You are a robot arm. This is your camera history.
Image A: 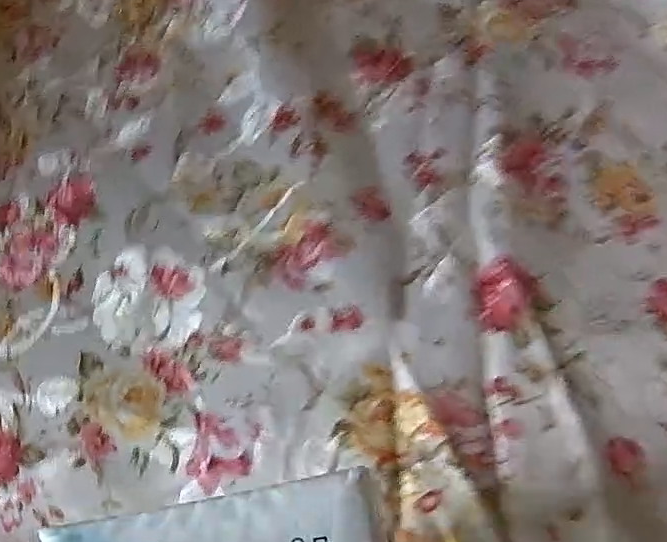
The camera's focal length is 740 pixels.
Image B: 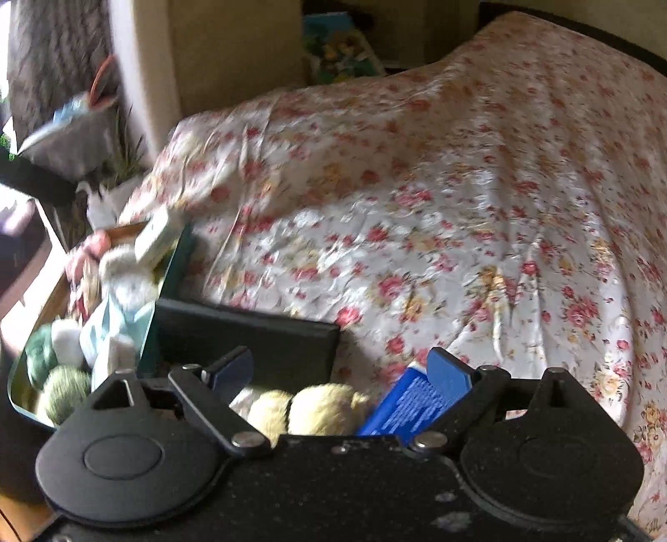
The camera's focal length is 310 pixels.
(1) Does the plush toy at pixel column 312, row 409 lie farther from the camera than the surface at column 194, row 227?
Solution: no
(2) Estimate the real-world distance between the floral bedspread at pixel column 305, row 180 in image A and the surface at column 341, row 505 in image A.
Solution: roughly 6.2 in
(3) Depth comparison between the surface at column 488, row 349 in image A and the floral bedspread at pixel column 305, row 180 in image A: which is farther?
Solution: the floral bedspread at pixel column 305, row 180 in image A
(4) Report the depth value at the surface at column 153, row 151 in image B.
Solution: roughly 19.2 in
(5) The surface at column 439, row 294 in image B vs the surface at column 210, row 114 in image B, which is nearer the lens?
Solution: the surface at column 439, row 294 in image B
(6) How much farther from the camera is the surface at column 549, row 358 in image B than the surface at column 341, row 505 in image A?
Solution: 4.3 in
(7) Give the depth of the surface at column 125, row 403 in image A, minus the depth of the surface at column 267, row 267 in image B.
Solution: -3.8 in
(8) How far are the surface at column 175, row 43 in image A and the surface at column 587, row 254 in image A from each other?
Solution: roughly 7.8 in
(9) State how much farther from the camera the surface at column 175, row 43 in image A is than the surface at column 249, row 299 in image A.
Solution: roughly 2.9 in
